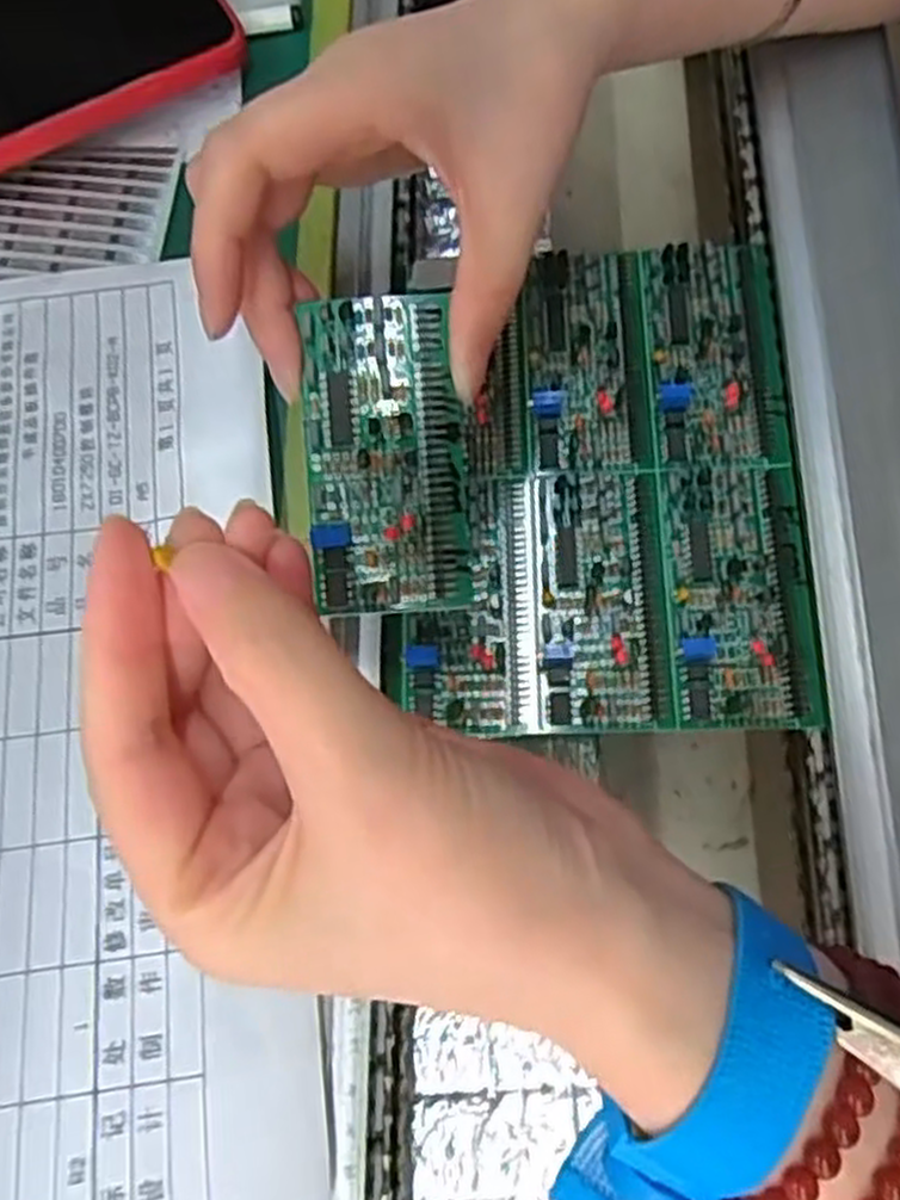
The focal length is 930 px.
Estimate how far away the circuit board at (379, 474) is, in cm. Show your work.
Edges: (369, 296), (383, 612)
Physical size ≈ 8.4 cm
Apparent size = √((383 - 369)² + (612 - 296)²) = 316 px
Depth = focal length × physical size / apparent size = 930 × 8.4 / 316 = 24.7 cm
